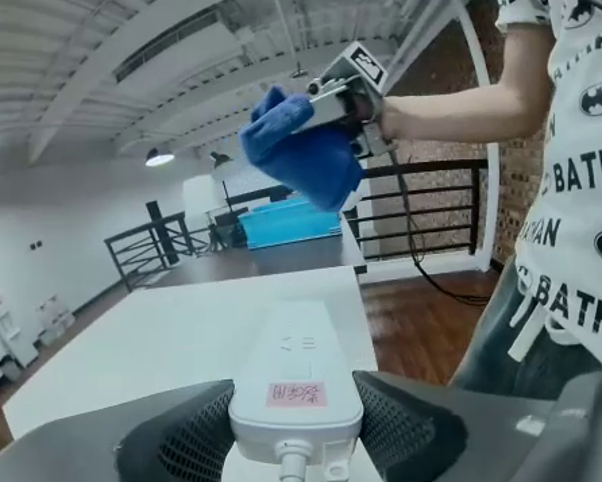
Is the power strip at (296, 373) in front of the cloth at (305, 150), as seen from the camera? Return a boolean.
True
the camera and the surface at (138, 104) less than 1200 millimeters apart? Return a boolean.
False
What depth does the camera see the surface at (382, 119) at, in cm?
26.4 centimeters from the camera.
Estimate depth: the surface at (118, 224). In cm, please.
About 311.6 centimeters.
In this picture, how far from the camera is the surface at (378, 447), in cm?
That's 5.4 centimeters.
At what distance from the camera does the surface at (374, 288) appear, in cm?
The camera is 169.0 centimeters from the surface at (374, 288).
